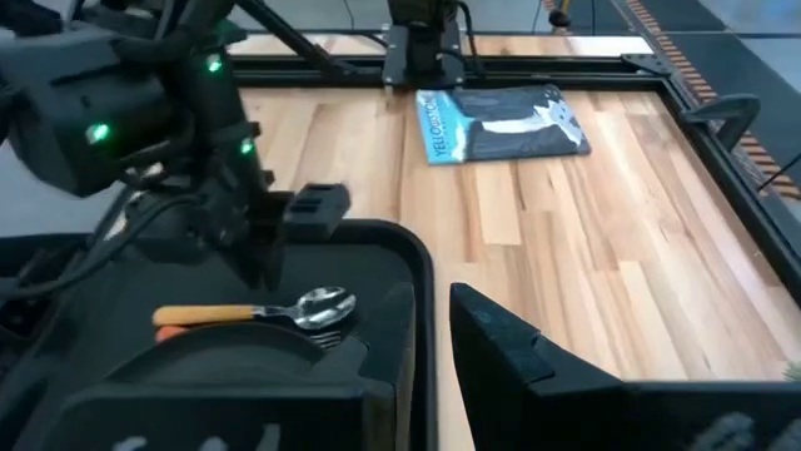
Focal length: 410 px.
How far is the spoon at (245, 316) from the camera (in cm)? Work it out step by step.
True size ≈ 16.9 cm
Edge pixels: (177, 325), (355, 304)
Size in pixels = √((355 − 177)² + (325 − 304)²) = 179 px
Depth = focal length × true size / size in pixels = 410 × 16.9 / 179 = 38.7 cm
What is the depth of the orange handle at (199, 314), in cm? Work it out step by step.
True size ≈ 9.4 cm
Edge pixels: (153, 316), (253, 312)
Size in pixels = √((253 − 153)² + (316 − 312)²) = 100 px
Depth = focal length × true size / size in pixels = 410 × 9.4 / 100 = 38.5 cm
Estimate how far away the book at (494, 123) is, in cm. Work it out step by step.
True size ≈ 22.0 cm
Edge pixels: (422, 128), (575, 119)
Size in pixels = √((575 − 422)² + (128 − 119)²) = 153 px
Depth = focal length × true size / size in pixels = 410 × 22.0 / 153 = 59.0 cm
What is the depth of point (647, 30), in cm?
274.1
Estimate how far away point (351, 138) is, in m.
0.571
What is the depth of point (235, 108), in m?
0.282
